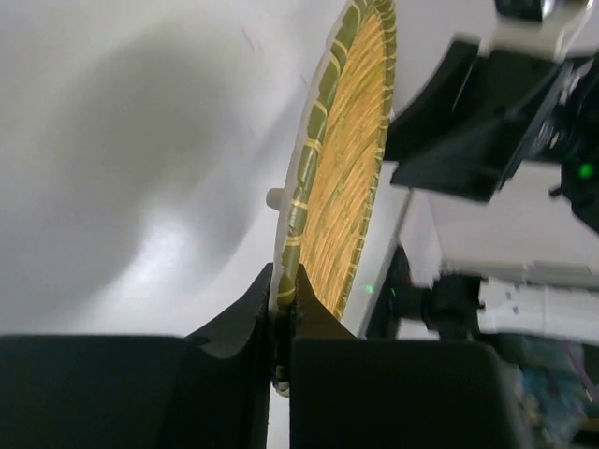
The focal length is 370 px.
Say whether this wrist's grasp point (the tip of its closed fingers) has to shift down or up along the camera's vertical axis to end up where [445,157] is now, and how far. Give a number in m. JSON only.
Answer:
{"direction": "up", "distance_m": 0.062}

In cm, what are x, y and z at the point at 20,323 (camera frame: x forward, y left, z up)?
(19.4, 14.9, -5.1)

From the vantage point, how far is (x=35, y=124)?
0.199 meters

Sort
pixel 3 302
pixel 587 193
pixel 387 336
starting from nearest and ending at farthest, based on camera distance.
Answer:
pixel 3 302 → pixel 587 193 → pixel 387 336

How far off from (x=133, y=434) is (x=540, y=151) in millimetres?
339

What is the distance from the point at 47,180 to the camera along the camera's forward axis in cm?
20.4

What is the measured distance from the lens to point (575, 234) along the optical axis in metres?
0.736

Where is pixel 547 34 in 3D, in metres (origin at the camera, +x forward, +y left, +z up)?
(0.235, -0.161, 0.125)

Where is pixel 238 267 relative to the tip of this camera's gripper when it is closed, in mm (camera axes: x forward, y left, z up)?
(182, 49, -19)

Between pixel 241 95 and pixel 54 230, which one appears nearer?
pixel 54 230

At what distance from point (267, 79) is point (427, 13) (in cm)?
33.6

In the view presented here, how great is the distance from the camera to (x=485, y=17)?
52.0 centimetres

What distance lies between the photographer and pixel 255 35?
34.9cm

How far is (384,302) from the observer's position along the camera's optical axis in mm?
585

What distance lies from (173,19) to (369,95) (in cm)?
18.1

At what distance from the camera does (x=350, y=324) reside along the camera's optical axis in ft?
1.690

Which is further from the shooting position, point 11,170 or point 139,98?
point 139,98

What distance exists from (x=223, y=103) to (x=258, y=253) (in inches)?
5.54

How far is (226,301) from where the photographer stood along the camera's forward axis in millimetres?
320

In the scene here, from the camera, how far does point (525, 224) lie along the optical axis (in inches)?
30.16

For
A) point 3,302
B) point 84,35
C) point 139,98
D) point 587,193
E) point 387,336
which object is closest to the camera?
point 3,302

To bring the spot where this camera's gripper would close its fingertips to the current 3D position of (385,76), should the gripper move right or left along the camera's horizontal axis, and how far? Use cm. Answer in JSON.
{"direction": "right", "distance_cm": 5.1}

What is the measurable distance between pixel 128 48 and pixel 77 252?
0.139m

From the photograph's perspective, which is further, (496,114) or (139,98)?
(139,98)

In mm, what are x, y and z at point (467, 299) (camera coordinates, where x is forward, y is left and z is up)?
(513, -236, -101)

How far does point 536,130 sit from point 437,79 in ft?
0.249

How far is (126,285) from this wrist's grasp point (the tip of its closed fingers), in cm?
14.6
